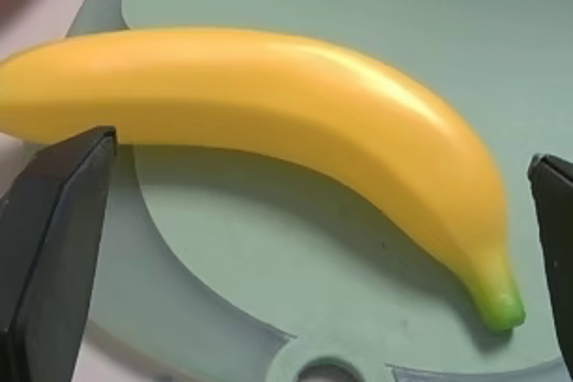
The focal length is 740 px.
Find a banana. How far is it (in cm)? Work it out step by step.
Position in the image: (306, 102)
Endpoints: (55, 43), (506, 223)
Span in pixels = √((506 - 55)² + (223 - 43)²) = 486 px
Physical span ≈ 13.0 cm
Depth = focal length · physical span / span in pixels = 740 · 13.0 / 486 = 19.8 cm
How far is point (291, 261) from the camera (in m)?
0.204
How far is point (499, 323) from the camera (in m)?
0.191
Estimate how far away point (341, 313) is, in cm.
19.6
